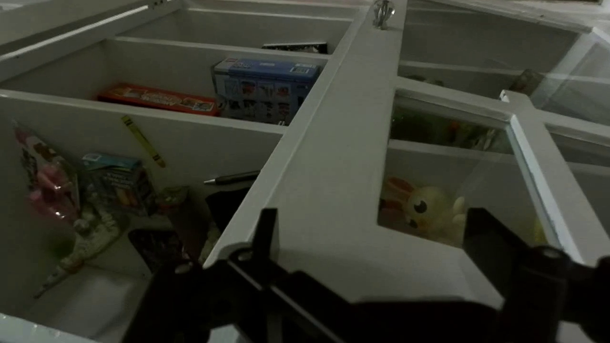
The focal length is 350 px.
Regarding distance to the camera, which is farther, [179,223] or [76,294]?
[76,294]

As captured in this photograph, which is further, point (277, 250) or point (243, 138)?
point (243, 138)

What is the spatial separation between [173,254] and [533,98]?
629 mm

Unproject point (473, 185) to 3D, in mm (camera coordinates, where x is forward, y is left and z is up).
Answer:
(390, -184, -12)

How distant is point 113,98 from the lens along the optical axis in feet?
2.49

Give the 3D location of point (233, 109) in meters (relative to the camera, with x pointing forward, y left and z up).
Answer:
(0.708, 0.151, 0.131)

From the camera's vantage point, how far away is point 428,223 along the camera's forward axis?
0.39 metres

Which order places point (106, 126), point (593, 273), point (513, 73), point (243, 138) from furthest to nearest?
1. point (513, 73)
2. point (106, 126)
3. point (243, 138)
4. point (593, 273)

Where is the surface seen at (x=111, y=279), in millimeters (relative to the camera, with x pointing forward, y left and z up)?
(682, 383, -206)

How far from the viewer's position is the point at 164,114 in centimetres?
47.5

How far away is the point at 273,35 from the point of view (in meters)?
0.98

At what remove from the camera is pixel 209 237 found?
54.2 centimetres

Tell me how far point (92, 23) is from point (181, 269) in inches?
31.32

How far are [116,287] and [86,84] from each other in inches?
16.89

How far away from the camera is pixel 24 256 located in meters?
0.66

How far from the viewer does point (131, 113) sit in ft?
1.56

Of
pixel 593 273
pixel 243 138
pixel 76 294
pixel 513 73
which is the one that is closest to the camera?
pixel 593 273

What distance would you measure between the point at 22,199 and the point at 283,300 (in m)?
0.75

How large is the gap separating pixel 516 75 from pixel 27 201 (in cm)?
90.2

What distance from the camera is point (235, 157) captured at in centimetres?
48.0

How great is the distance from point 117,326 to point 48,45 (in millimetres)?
507

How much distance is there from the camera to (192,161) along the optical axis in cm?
50.4
